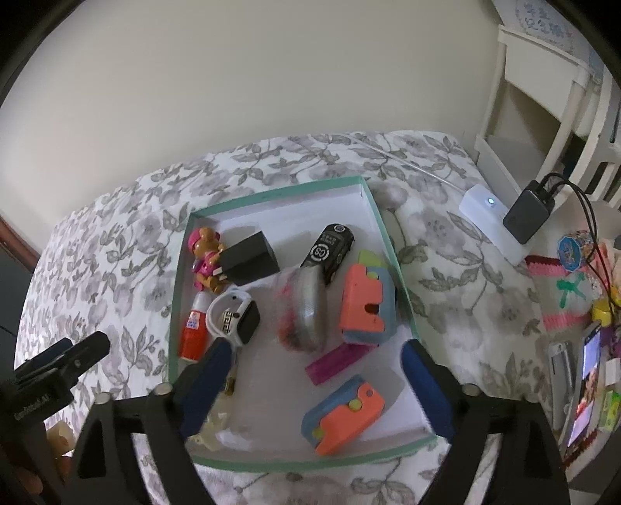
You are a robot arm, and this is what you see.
At what distance from the camera does point 513,269 appear? Tell me briefly.
Depth: 22.6 centimeters.
At what distance from the camera does point 437,257 appear? Tell me briefly.
Depth: 24.7 centimeters.
At what distance from the camera does point 291,377 appear? Tell me briefly.
Depth: 20.5 centimeters.
At what distance from the camera does point 255,105 appear? Tell me briefly.
Depth: 34.8 centimeters.
At what distance from the camera does point 276,366 appear? Tell me briefly.
Depth: 21.0 centimeters.
At what distance from the camera does point 277,429 appear? Tell me briefly.
Depth: 18.2 centimeters.
Give me the range from the camera to point 236,214. Tell me briefly.
About 30.2 centimeters from the camera.
In the actual world, point 236,214 is how far from point 276,366? Answer in a sentence.
It comes to 20.2 centimeters.
